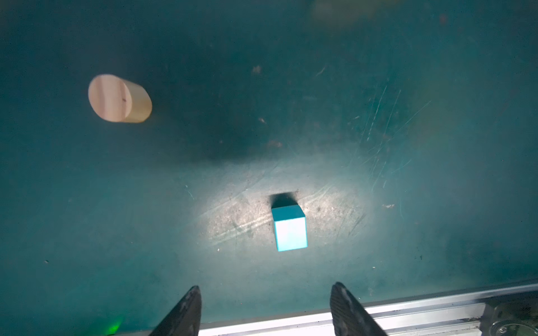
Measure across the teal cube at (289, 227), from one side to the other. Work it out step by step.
Physical size ≈ 2.9 cm
Opposite edges: (275, 230), (306, 225)
Apparent size = √((306 − 275)² + (230 − 225)²) = 31 px
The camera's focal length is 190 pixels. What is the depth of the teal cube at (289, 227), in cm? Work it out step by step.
Depth = focal length × physical size ÷ apparent size = 190 × 2.9 ÷ 31 = 17.8 cm
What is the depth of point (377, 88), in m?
0.17
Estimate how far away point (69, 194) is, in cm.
18.1
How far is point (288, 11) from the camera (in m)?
0.15
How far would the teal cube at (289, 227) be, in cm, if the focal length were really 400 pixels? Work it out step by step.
Depth = focal length × physical size ÷ apparent size = 400 × 2.9 ÷ 31 = 37.4 cm
